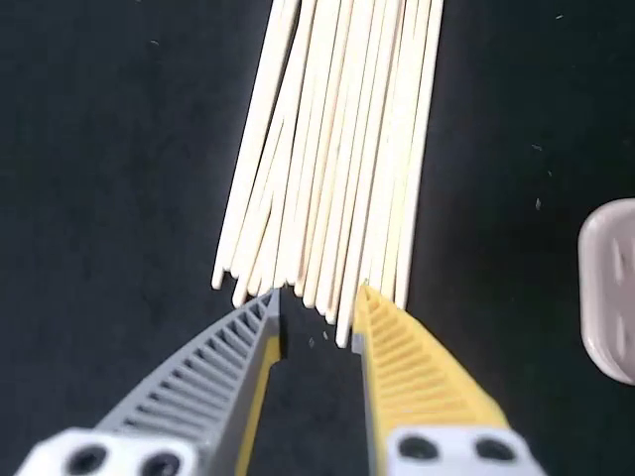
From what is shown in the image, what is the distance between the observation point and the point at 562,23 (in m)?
0.198

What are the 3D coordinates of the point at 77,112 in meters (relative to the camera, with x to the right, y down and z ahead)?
(-0.132, -0.069, 0.261)

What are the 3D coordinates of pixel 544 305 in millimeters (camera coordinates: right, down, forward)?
(102, 32, 195)

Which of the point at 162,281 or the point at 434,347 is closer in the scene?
the point at 434,347

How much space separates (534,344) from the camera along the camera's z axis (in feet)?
0.642

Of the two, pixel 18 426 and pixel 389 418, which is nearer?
pixel 389 418

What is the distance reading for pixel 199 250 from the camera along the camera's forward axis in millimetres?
235

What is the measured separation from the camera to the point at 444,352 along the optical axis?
0.103 m

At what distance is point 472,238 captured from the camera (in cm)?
20.3

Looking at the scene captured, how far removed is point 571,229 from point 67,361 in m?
0.263

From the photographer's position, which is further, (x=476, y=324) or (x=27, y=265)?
(x=27, y=265)

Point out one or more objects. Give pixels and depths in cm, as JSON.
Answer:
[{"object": "wooden chopsticks", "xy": [337, 149], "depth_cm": 21.6}]

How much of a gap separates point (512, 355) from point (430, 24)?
15.5 centimetres

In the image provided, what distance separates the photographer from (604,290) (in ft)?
0.604

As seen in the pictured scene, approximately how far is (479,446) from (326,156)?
0.529 ft

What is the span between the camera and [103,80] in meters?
0.258

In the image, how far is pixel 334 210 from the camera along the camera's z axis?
214mm

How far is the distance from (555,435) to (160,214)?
21.4 centimetres
